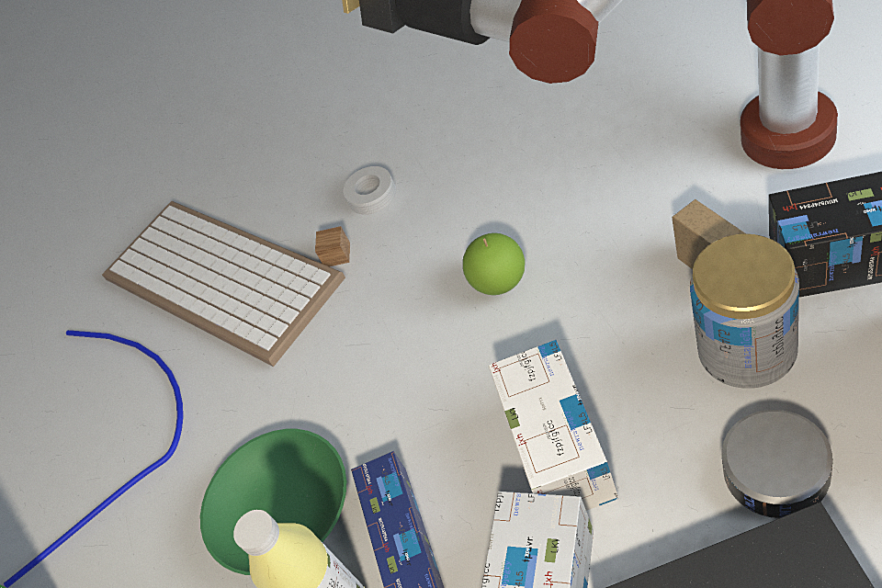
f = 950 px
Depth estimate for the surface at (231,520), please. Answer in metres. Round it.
0.90
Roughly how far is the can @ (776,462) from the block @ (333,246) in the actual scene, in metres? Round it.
0.52
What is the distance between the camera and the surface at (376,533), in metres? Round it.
0.82
